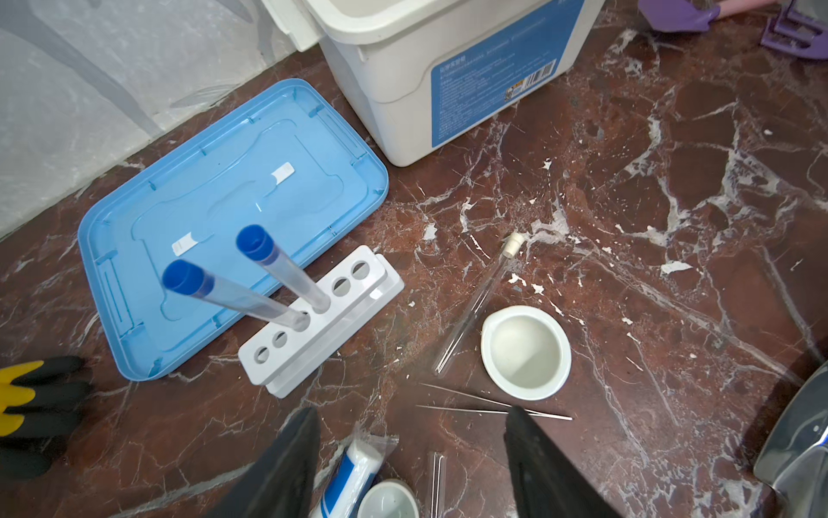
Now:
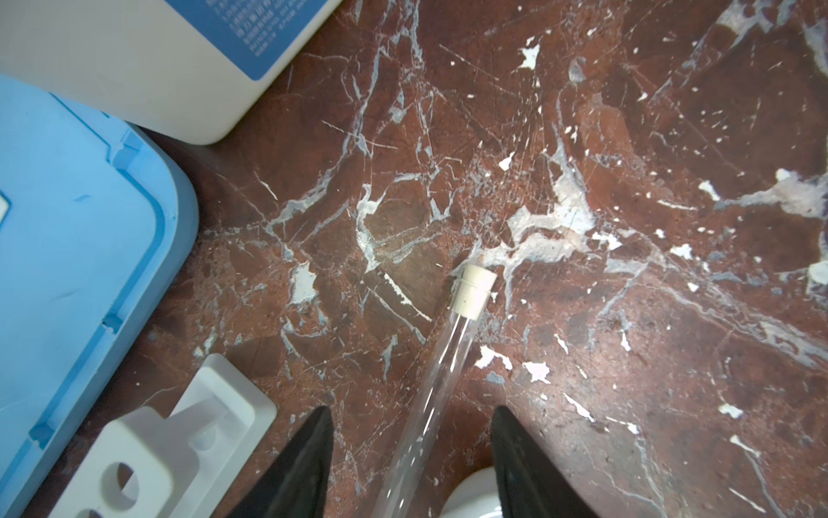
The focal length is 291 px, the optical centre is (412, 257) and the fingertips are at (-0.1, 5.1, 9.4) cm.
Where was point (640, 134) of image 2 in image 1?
[591, 201]
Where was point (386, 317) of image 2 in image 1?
[468, 253]
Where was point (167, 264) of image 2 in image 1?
[367, 210]
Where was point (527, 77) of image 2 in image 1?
[545, 171]
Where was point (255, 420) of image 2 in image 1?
[397, 283]
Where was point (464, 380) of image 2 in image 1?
[502, 287]
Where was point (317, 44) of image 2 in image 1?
[455, 141]
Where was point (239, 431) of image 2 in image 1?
[389, 285]
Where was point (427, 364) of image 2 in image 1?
[485, 277]
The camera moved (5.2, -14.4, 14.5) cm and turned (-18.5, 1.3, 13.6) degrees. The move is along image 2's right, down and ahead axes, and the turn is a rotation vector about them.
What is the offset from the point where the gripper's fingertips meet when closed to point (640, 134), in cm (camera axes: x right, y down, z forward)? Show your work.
Same point in image 1: (591, 201)
Lens distortion: small
Corrected for the turn = (591, 201) rotated by (18.5, -1.3, -13.6) degrees = (576, 47)
Shift in y = 47 - 134 = -87 px
Pixels from centre = 47 - 257 = -210 px
Depth = (focal length · move down - pixels from centre · move ahead) / shift = (291 · (-14.4) - (-210) · 14.5) / (-87) = (-4190.4 - (-3045)) / (-87) = -1145.4 / (-87) = 13.2 cm
Right of the camera ≈ 10.4 cm
Down from the camera ≈ -5.2 cm
Offset = (right, down, depth) - fingertips = (10.4, -5.2, 13.2) - (-0.1, 5.1, 9.4) = (10.5, -10.3, 3.8) cm
Is that point where the fingertips would close? no
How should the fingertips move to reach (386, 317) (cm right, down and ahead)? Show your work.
Same point in image 1: (468, 253)
Lens distortion: small
Corrected for the turn = (468, 253) rotated by (18.5, -1.3, -13.6) degrees = (450, 143)
Shift in y = 143 - 317 = -174 px
Pixels from centre = 143 - 257 = -114 px
Depth = (focal length · move down - pixels from centre · move ahead) / shift = (291 · (-14.4) - (-114) · 14.5) / (-174) = (-4190.4 - (-1653)) / (-174) = -2537.4 / (-174) = 14.6 cm
Right of the camera ≈ -1.3 cm
Down from the camera ≈ 2.8 cm
Offset = (right, down, depth) - fingertips = (-1.3, 2.8, 14.6) - (-0.1, 5.1, 9.4) = (-1.2, -2.3, 5.2) cm
Is that point where the fingertips would close? no
